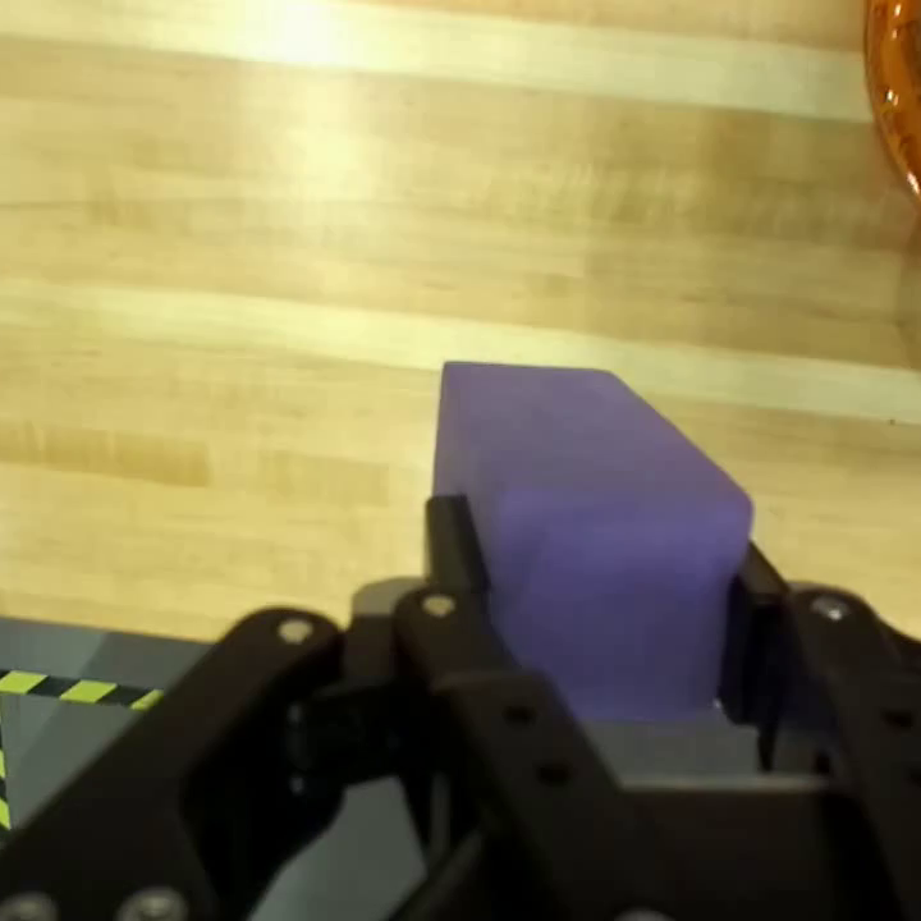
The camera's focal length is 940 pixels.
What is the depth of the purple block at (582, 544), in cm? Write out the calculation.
Actual size ≈ 4.0 cm
Edge pixels: (477, 536), (745, 557)
Apparent size = √((745 - 477)² + (557 - 536)²) = 269 px
Distance = focal length × actual size / apparent size = 940 × 4.0 / 269 = 14.0 cm
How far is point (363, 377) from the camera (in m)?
0.466
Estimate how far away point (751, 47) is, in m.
0.395
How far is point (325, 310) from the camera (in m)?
0.454
